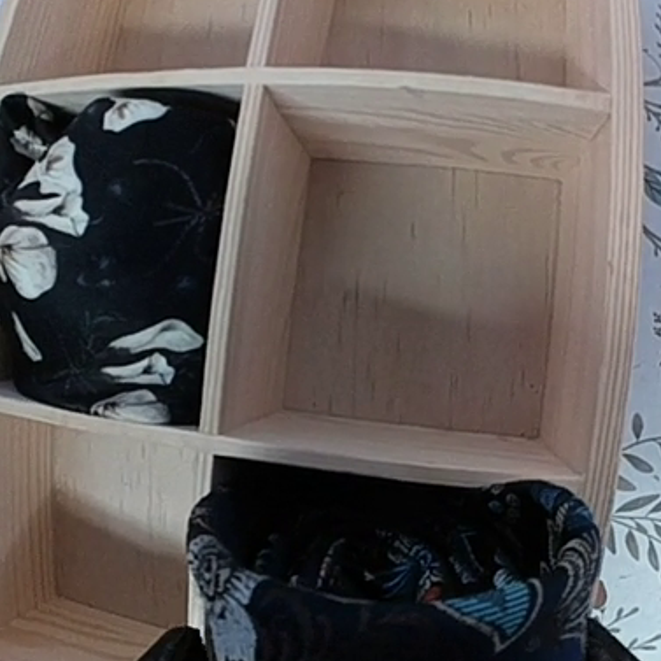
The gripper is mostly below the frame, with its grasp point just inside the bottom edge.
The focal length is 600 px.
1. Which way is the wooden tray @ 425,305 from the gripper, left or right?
The wooden tray @ 425,305? right.
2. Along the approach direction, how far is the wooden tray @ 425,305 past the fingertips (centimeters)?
Approximately 8.7 centimeters.
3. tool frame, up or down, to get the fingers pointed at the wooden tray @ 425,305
Move up.
